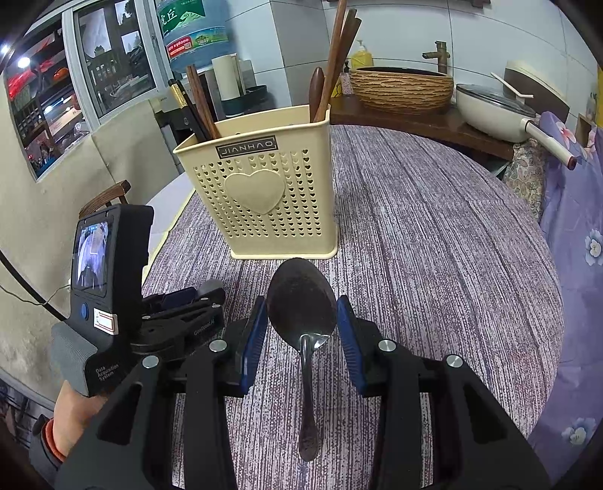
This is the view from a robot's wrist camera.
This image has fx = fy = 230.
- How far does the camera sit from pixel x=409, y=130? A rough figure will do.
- 22 inches.
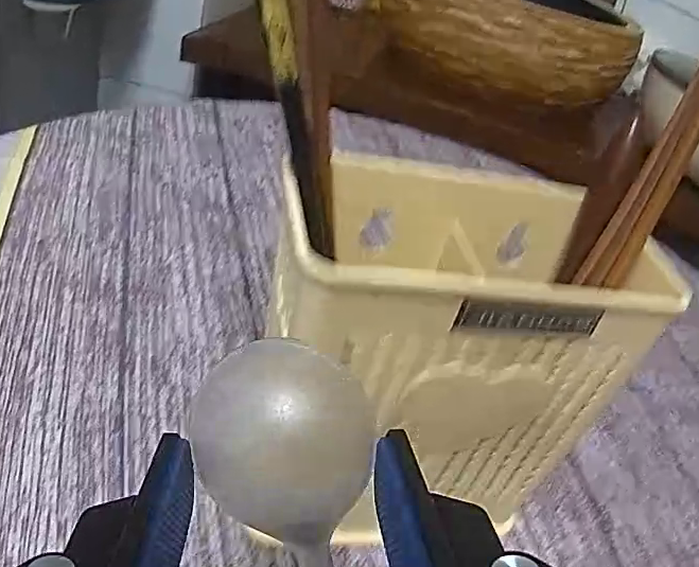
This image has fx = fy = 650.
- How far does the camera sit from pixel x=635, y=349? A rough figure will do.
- 9 inches.
